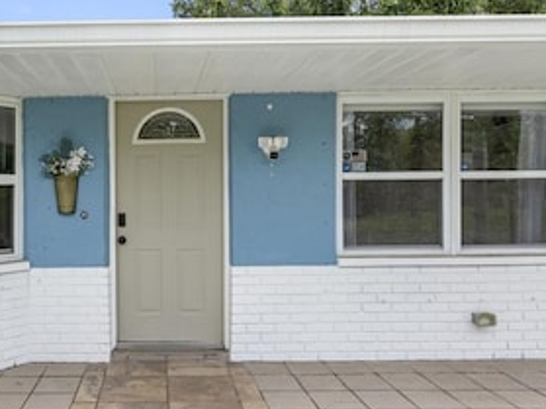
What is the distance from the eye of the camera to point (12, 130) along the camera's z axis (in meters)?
4.19

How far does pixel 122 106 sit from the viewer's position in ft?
14.8

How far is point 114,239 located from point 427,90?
8.84 ft

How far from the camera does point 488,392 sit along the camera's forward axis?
13.8ft

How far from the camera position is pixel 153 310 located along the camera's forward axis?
4.69 metres

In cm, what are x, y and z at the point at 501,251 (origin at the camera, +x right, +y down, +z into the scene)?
(173, 36, 502)

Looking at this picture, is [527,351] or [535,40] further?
[527,351]

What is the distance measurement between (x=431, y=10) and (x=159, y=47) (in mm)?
10764

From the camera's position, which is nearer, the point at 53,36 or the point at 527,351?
the point at 53,36

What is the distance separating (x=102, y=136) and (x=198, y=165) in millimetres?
809

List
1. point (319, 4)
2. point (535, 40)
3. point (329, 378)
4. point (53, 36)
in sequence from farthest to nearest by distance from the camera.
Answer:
point (319, 4) > point (329, 378) > point (535, 40) > point (53, 36)

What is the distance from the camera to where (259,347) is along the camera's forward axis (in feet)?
15.1

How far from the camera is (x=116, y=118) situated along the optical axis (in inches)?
177

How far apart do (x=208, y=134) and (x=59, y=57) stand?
1.63 metres

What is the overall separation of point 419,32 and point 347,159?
156cm

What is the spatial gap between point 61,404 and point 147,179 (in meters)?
1.87

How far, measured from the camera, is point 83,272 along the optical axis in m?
4.36

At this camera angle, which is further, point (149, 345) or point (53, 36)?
point (149, 345)

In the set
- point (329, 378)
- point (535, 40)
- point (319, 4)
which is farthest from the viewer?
point (319, 4)

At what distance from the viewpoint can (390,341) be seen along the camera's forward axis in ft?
15.8

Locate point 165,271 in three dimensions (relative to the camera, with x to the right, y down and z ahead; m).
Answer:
(-0.90, 0.54, 4.68)

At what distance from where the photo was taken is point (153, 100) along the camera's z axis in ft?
14.8

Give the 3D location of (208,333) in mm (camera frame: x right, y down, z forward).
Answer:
(-558, 1058, 4774)
